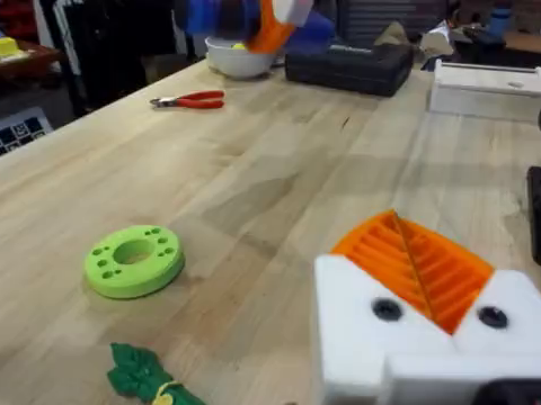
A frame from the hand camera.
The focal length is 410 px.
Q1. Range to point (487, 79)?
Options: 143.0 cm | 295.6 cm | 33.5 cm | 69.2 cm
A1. 69.2 cm

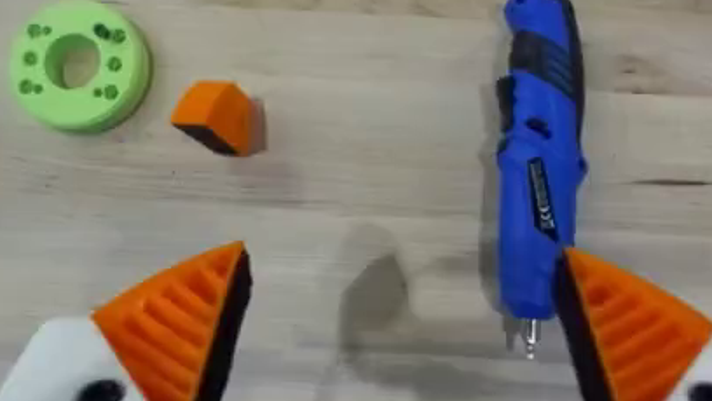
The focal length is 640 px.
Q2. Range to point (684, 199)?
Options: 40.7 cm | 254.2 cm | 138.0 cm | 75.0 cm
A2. 40.7 cm

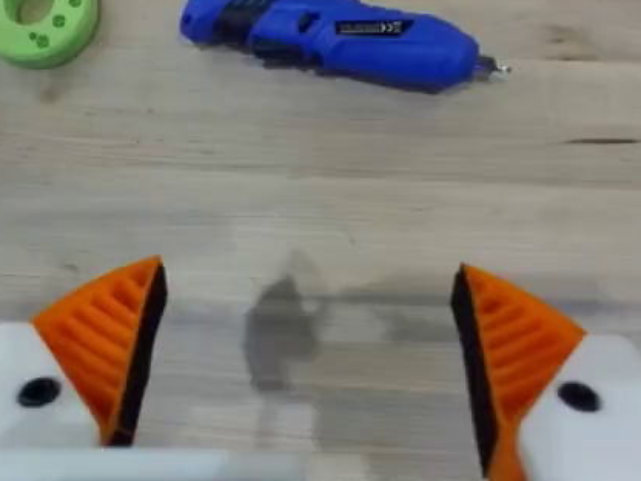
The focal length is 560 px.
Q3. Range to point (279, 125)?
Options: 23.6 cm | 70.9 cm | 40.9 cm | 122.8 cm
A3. 40.9 cm

